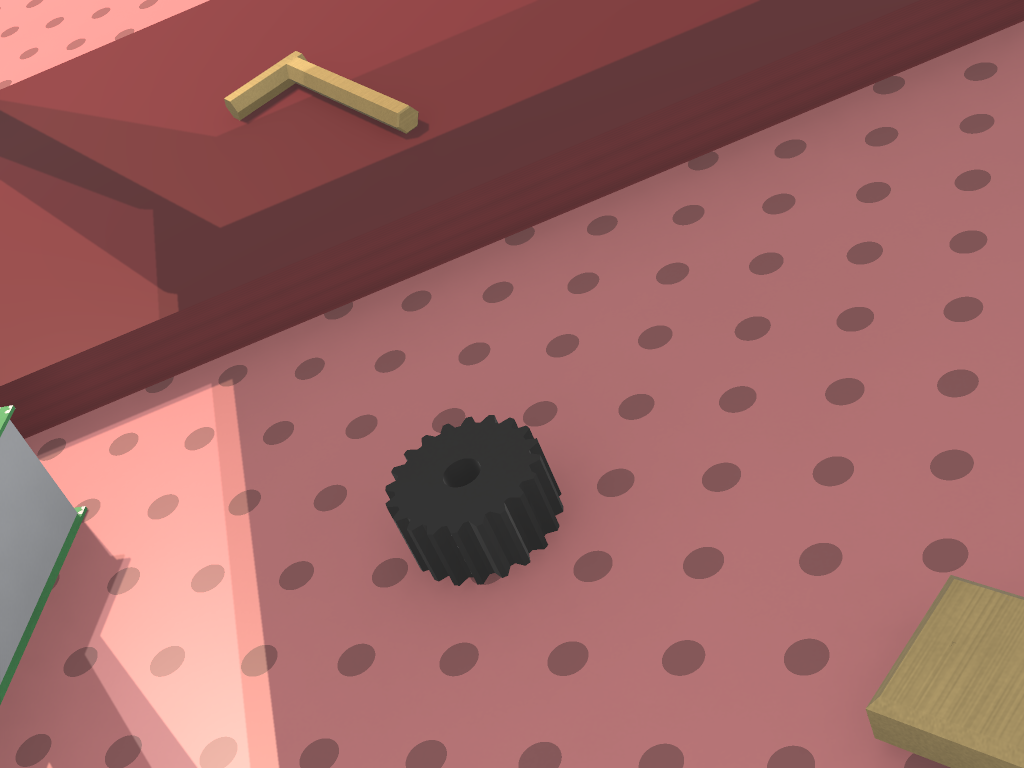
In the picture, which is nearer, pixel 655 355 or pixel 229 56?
pixel 655 355

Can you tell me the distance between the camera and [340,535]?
34.4 centimetres

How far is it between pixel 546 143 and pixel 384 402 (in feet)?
0.27

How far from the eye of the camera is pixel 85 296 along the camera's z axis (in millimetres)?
423

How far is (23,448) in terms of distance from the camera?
1.195 feet

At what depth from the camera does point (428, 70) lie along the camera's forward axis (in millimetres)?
454

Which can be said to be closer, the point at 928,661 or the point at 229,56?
the point at 928,661

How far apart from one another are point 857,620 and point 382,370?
0.14m

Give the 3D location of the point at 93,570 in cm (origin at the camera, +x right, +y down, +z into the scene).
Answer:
(-9.6, 4.3, 36.4)

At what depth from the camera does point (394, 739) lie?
0.30 meters

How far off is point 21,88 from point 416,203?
0.688 ft

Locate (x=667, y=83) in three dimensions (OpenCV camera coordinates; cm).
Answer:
(4.0, -7.6, 40.5)

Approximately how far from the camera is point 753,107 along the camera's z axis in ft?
1.32

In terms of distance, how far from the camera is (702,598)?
0.974ft

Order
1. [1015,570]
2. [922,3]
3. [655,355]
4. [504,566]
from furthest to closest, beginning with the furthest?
[922,3] > [655,355] > [504,566] > [1015,570]

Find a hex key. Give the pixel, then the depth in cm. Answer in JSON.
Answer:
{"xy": [323, 86], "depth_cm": 45.7}

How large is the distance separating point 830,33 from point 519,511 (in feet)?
0.53

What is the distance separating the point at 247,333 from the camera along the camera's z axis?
41.0 centimetres
